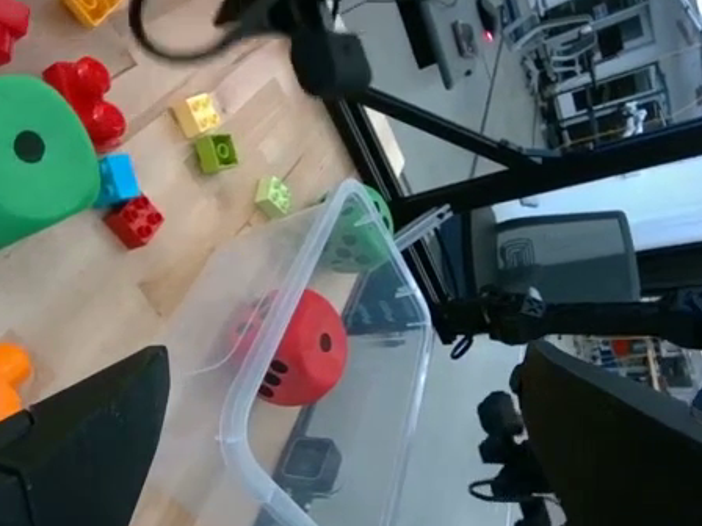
Question: In standard image coordinates, is the x value of the blue block @ (119, 183) greater than half the image width?
Answer: no

Question: If you read the photo like a line of Hebrew text, does the red block @ (77, 77) come before or after the middle?
Answer: after

Question: Going from the bottom of the image toward the top, which do you get to later: the red block @ (77, 77) or the blue block @ (119, 183)?
Answer: the red block

Question: Once the picture is rotated 180 degrees, which would have the larger top-origin y pixel value, the blue block @ (119, 183) or the red block @ (77, 77)?
Answer: the red block

